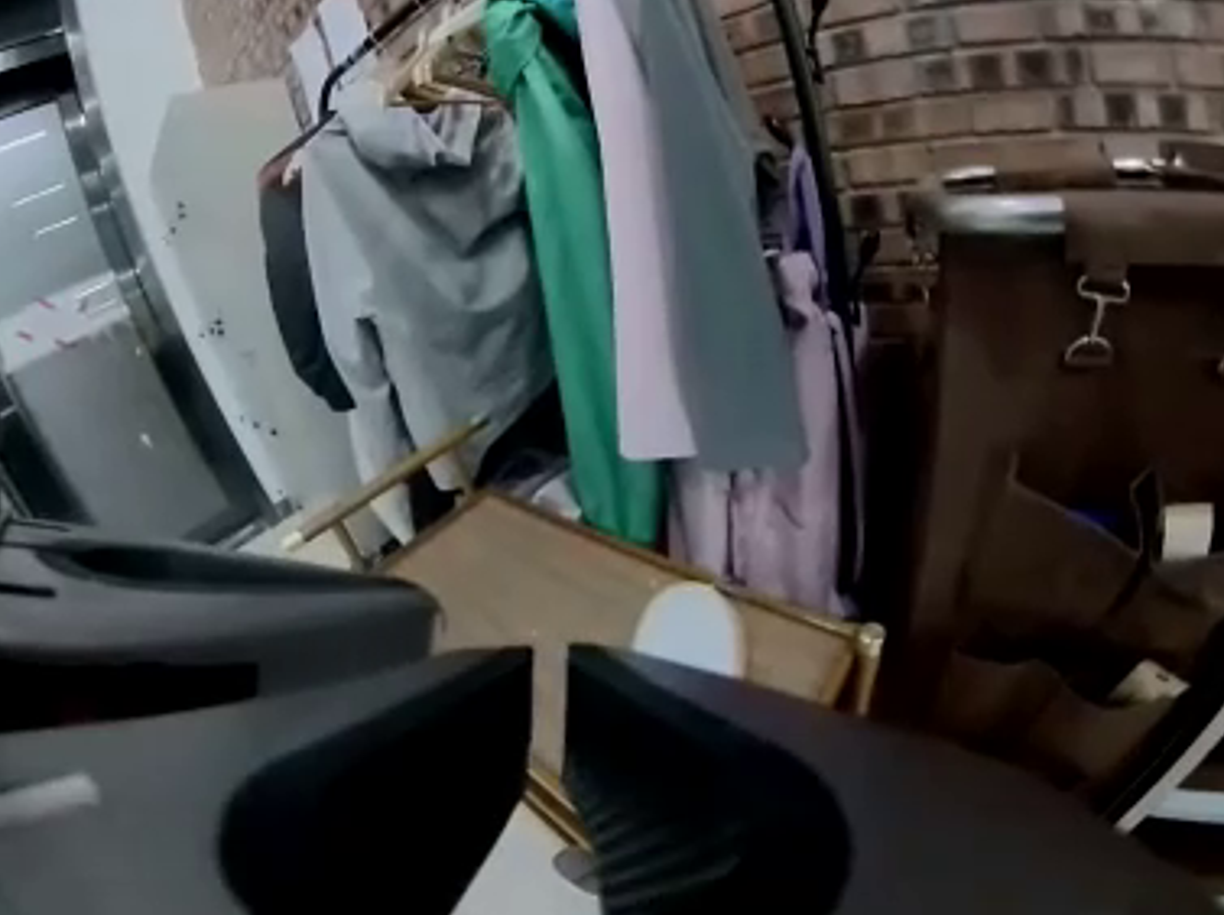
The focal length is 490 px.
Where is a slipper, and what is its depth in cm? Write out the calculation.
Position in the image: (693, 631)
Edge pixels: (645, 612), (743, 637)
Span in the image = sqrt((743 - 645)**2 + (637 - 612)**2) = 101 px
Physical span ~ 10.4 cm
Distance = focal length * physical span / span in the image = 490 * 10.4 / 101 = 50.5 cm
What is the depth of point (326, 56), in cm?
118.5
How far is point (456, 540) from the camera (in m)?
0.778
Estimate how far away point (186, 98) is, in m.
1.199
